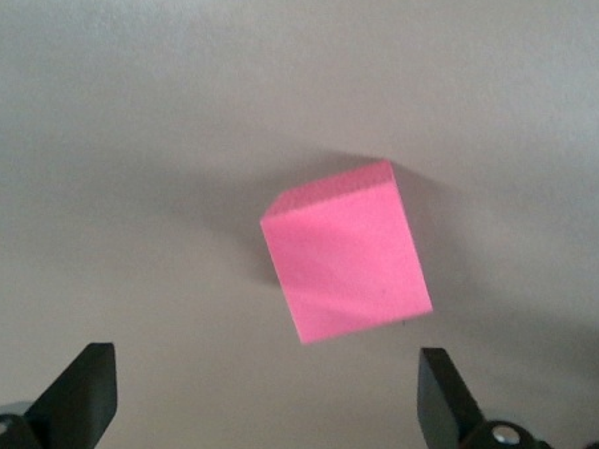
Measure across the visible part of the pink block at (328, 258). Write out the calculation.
Real span: about 5.9 cm
Edges: (278, 274), (410, 235)
Apparent span = sqrt((410 - 278)^2 + (274 - 235)^2) = 138 px
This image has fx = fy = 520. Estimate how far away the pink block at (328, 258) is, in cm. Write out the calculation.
Distance = focal length * real span / apparent span = 520 * 5.9 / 138 = 22.2 cm
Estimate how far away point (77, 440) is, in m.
0.12
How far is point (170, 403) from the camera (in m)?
0.31
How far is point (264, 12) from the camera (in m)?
0.26
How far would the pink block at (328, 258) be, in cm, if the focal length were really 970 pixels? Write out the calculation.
Distance = focal length * real span / apparent span = 970 * 5.9 / 138 = 41.5 cm
